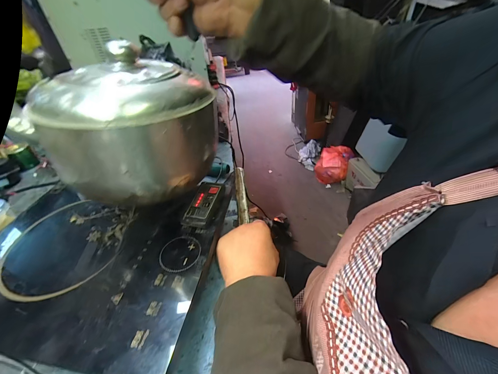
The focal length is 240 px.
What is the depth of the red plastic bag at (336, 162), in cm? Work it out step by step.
Edges: (349, 148), (319, 181)
Actual span ≈ 32.1 cm
Span in the image = √((349 - 319)² + (181 - 148)²) = 45 px
Depth = focal length · actual span / span in the image = 240 · 32.1 / 45 = 171.2 cm
